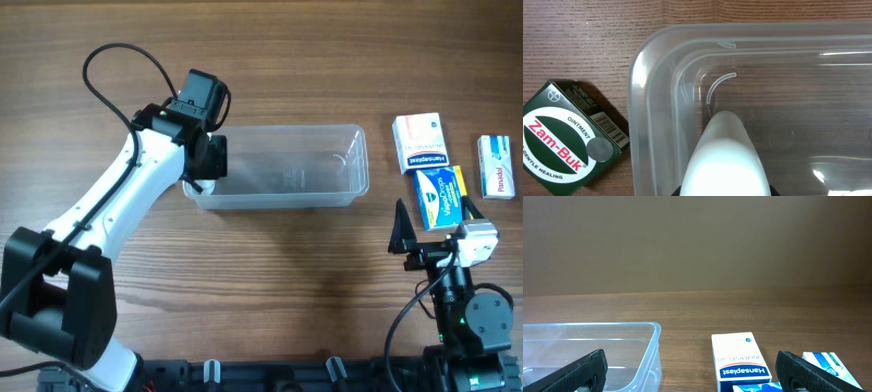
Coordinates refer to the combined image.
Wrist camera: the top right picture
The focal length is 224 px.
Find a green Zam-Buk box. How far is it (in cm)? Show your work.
Location: (566, 139)
Edges: (528, 101), (599, 172)
Size in the image = sqrt((599 - 528)**2 + (172 - 101)**2) = 100 px
Real size ~ 6.6 cm
Depth = focal length * real size / size in the image = 224 * 6.6 / 100 = 14.8 cm
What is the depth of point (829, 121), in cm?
17.8
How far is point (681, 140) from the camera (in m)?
0.173
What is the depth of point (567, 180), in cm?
15.9
